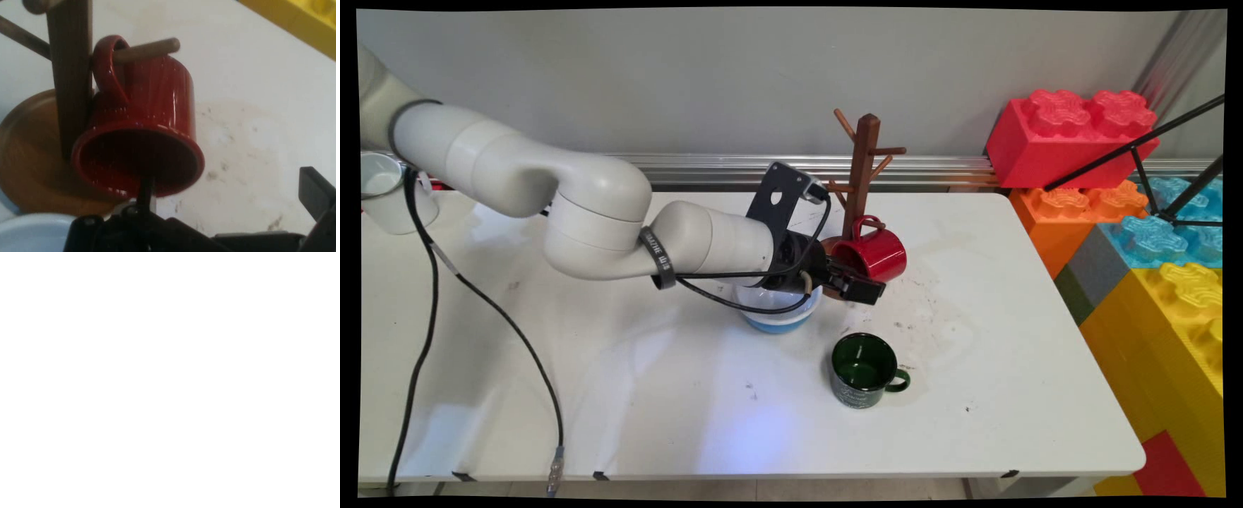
Based on this photo, what's the distance between the surface at column 303, row 110 and the surface at column 296, row 198? (Unit: centimetres) Number only.
Answer: 13.7
By how much does the camera's distance to the surface at column 303, row 110 exceed its distance to the surface at column 115, row 40? (Unit: centimetres) Number only.
Answer: 22.1
how much deeper in the frame is the surface at column 228, row 53 than the surface at column 296, row 198
(Unit: centimetres) Number only.
Answer: 11.0
Compute the depth of the surface at column 52, row 110 in camera coordinates. (Unit: centimetres) Number only.
Answer: 34.8
what is distance of the surface at column 277, row 95 to the camera
(Unit: centimetres) Number only.
Answer: 45.3
From the surface at column 239, row 127, how far is the surface at column 115, row 40? (Unit: centimetres) Number only.
Answer: 22.6
